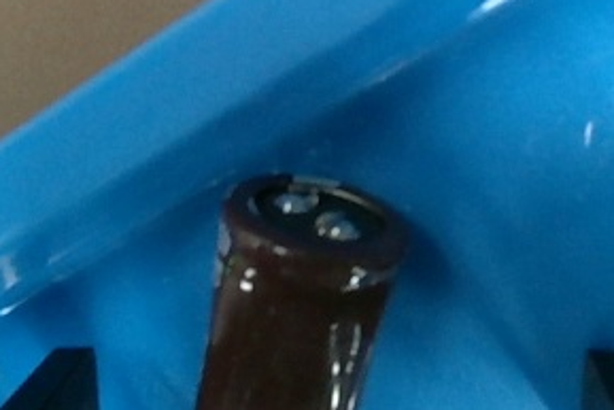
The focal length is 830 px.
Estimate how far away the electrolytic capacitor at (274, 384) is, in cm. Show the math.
Physical size ≈ 2.3 cm
Edges: (202, 370), (357, 400)
Apparent size = √((357 − 202)² + (400 − 370)²) = 158 px
Depth = focal length × physical size ÷ apparent size = 830 × 2.3 ÷ 158 = 12.1 cm
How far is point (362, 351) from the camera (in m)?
0.121
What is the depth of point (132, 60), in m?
0.109
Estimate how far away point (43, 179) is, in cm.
11.5
